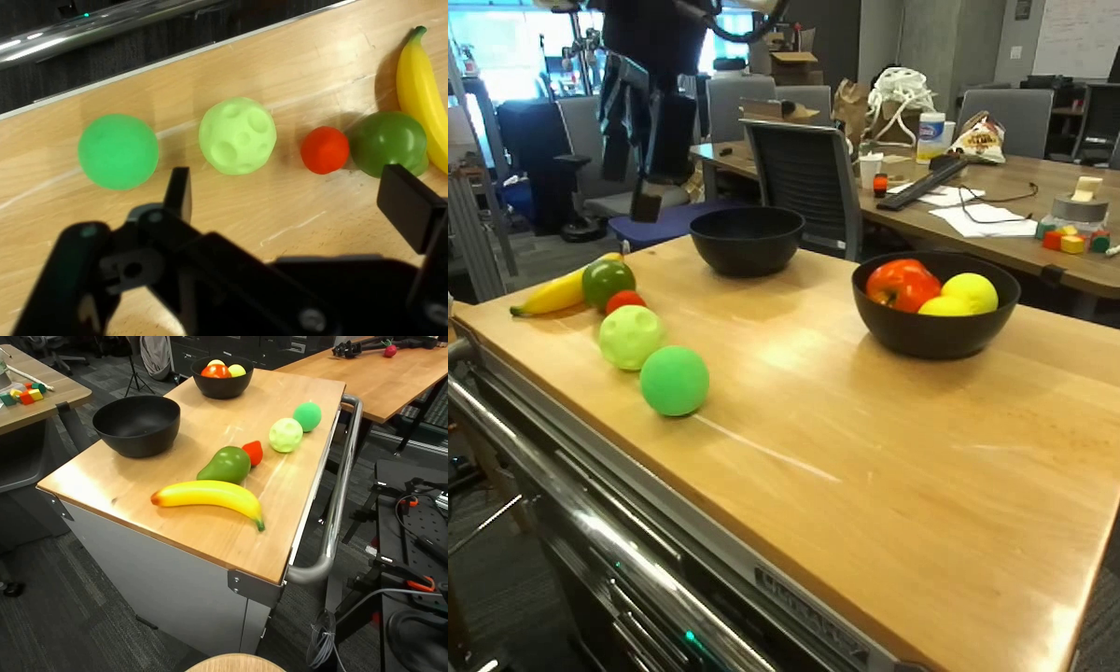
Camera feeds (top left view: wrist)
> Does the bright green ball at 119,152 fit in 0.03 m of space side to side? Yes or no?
No.
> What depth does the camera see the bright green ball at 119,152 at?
0.24 m.
